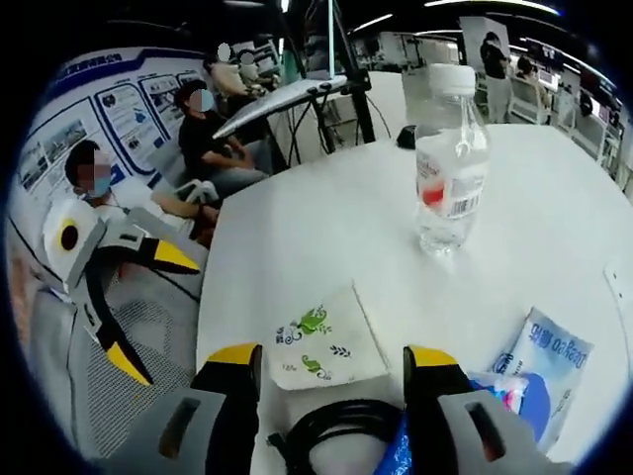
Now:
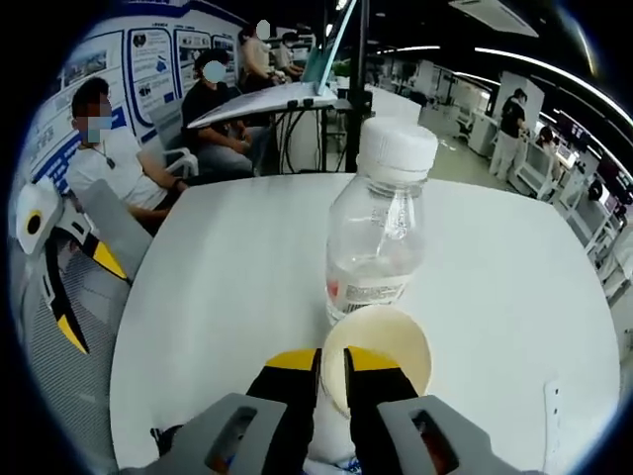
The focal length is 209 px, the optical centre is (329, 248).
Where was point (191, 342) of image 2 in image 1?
[295, 319]
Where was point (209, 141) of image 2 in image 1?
[216, 166]
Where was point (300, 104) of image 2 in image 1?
[319, 90]
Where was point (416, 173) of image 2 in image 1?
[469, 88]
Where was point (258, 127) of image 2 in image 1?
[256, 141]
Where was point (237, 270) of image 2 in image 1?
[319, 239]
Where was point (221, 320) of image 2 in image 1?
[321, 285]
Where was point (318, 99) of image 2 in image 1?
[333, 82]
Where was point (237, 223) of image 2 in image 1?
[297, 204]
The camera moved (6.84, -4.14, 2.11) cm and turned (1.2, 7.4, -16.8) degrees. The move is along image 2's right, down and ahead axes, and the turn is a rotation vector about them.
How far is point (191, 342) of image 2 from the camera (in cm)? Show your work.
Match in image 1: (295, 319)
Lens distortion: too large to triangulate
Estimated depth ~ 17.0 cm
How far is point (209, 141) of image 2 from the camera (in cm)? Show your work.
Match in image 1: (216, 166)
Lens distortion: too large to triangulate
Estimated depth ~ 101.5 cm
